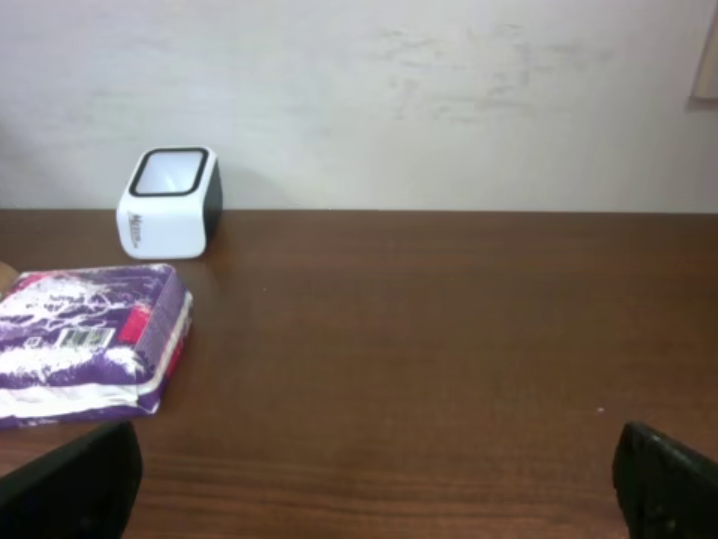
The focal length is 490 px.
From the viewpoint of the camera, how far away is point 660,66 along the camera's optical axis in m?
0.517

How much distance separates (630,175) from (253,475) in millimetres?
548

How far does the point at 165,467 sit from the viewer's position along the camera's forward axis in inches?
11.64

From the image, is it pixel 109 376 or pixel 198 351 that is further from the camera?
pixel 198 351

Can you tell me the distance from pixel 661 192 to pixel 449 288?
0.339 meters

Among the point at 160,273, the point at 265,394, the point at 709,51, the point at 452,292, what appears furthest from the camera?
the point at 709,51

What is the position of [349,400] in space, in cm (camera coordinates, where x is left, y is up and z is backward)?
(0.6, -9.1, -33.9)

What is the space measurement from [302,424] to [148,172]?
358 millimetres

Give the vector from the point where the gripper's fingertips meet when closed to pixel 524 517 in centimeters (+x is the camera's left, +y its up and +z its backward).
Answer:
(-8.7, -10.0, -16.4)

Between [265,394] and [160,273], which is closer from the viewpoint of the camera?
[265,394]

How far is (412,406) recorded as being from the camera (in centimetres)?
33.2

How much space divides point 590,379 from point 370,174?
1.190 feet

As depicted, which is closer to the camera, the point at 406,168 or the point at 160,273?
the point at 160,273

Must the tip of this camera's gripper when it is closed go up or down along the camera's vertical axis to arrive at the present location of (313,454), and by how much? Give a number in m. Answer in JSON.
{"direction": "down", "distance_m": 0.079}

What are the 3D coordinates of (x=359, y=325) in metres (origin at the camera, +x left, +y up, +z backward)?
(-0.001, -0.048, -0.414)

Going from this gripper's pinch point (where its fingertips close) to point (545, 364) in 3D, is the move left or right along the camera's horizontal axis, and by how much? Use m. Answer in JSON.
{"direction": "right", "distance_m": 0.139}

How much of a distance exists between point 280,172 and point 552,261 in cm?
34.3

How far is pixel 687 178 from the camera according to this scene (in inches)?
22.83

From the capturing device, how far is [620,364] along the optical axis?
1.181ft

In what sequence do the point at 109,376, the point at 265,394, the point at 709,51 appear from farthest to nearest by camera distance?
the point at 709,51 → the point at 265,394 → the point at 109,376

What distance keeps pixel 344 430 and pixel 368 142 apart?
14.79 inches

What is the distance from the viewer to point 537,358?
0.370 meters

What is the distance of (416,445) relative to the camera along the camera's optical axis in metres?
0.303

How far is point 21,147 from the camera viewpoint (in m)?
0.626

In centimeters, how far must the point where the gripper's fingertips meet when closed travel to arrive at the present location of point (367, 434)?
22.8

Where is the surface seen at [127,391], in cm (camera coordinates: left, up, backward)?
(14.8, -7.8, -31.5)

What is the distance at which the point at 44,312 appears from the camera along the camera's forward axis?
1.099 ft
